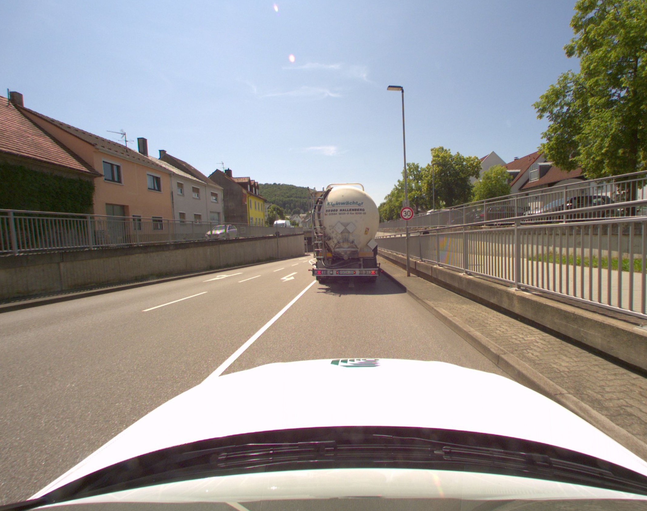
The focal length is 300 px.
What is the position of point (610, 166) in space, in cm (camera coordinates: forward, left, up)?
(1030, -1105, 338)

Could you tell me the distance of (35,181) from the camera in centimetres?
1680

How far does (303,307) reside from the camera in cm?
769

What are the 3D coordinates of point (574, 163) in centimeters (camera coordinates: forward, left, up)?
(1289, -1193, 429)

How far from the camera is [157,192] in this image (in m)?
27.6

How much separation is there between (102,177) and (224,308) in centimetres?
1866

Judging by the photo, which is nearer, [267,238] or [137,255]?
[137,255]

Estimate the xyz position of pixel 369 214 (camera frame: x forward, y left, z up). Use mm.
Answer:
(10297, -1660, 1441)

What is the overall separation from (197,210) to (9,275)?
26.8 meters

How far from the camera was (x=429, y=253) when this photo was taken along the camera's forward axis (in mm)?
11073

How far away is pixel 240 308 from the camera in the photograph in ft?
25.2

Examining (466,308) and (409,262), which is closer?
(466,308)

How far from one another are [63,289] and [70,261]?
949mm

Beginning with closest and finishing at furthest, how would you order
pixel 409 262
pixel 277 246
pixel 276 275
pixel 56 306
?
pixel 56 306 → pixel 409 262 → pixel 276 275 → pixel 277 246

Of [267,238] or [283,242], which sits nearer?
[267,238]

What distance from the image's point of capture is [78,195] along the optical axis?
19.4 m

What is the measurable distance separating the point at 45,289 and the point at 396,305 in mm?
11028

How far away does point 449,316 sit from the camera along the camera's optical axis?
18.3ft

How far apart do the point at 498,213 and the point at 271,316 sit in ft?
38.0

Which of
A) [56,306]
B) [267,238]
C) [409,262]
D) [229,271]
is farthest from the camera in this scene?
[267,238]

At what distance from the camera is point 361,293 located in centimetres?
972

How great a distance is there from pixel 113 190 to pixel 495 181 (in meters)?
46.4

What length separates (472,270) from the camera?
7.01 m
